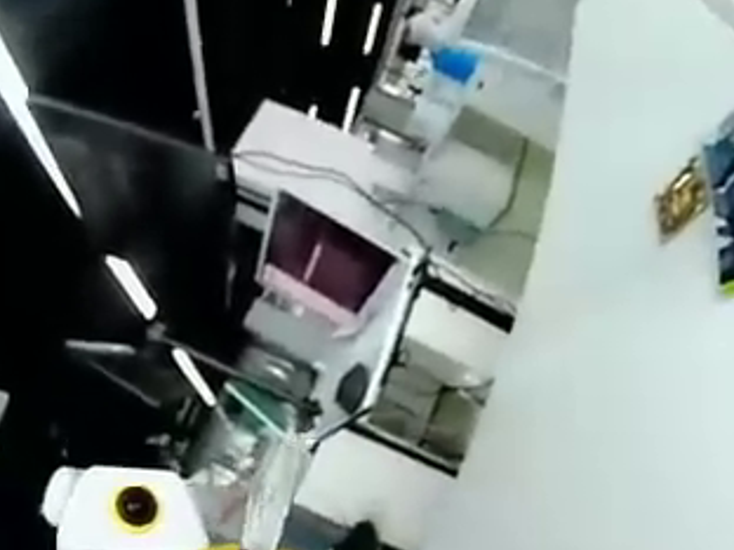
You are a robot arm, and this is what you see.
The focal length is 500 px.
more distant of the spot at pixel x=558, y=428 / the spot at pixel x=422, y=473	spot at pixel x=422, y=473
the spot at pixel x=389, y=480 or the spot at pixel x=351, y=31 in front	spot at pixel x=389, y=480
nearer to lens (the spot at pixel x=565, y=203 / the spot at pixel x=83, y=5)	spot at pixel x=565, y=203
